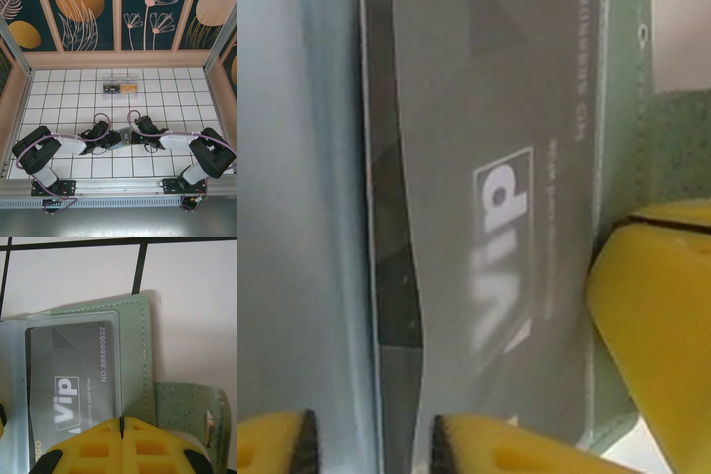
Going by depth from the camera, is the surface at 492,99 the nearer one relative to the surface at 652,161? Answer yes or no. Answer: yes
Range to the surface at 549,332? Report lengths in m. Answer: Along the camera's viewing axis, the surface at 549,332 is 0.140 m out.
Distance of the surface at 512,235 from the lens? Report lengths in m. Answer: The z-distance from the camera to the surface at 512,235 is 0.125 m.
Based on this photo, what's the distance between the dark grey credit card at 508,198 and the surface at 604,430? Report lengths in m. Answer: The distance from the dark grey credit card at 508,198 to the surface at 604,430 is 0.060 m.
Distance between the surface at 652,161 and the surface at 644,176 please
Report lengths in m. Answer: Going straight from the surface at 652,161 to the surface at 644,176 covers 0.004 m.
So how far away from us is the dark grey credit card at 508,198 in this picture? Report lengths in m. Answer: From the lens, the dark grey credit card at 508,198 is about 0.123 m away.
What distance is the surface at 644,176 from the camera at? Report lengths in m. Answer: From where the picture was taken, the surface at 644,176 is about 0.160 m away.
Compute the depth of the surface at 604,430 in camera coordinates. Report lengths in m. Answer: Looking through the camera, the surface at 604,430 is about 0.164 m away.
